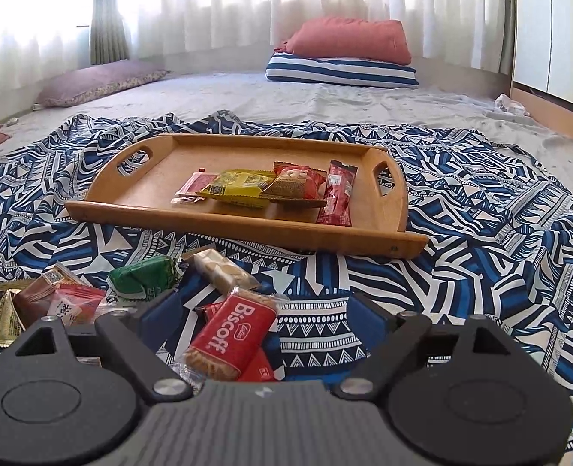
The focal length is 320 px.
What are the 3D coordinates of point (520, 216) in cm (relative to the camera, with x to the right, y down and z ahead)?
(31.8, -1.9, 34.8)

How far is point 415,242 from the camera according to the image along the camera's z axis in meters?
0.270

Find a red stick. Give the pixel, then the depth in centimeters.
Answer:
(338, 194), 34.2 centimeters

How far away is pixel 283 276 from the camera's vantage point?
0.856ft

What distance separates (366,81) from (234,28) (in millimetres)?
828

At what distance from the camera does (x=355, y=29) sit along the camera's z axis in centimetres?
117.1

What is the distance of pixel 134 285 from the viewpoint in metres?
0.220

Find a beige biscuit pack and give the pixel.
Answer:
(221, 269)

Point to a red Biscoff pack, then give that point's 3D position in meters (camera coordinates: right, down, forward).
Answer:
[232,337], at (-0.031, 0.062, 0.179)

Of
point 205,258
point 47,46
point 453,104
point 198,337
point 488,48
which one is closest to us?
point 198,337

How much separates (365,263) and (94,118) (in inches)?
35.44

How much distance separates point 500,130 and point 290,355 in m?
0.861

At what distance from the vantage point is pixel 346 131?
584mm

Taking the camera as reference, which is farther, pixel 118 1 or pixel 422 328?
pixel 118 1

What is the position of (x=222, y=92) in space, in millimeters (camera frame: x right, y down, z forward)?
(-217, -482, 1015)

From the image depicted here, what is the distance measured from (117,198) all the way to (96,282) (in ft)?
0.497

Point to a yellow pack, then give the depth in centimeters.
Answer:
(239, 187), 32.5 centimeters

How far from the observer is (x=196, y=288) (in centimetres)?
24.3

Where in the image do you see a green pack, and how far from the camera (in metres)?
(144, 279), 0.222 metres

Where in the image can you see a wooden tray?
(380, 224)

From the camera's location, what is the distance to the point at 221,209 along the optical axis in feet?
1.089

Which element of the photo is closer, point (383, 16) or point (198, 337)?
point (198, 337)

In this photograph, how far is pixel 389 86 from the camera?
3.915 feet
